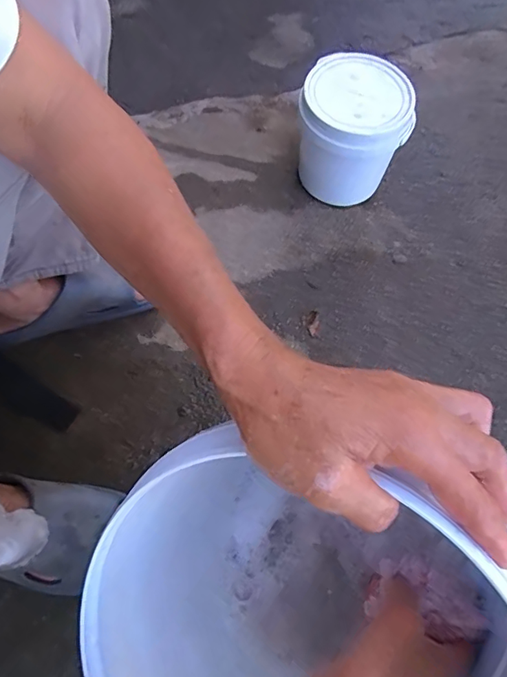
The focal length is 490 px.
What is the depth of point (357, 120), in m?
0.594
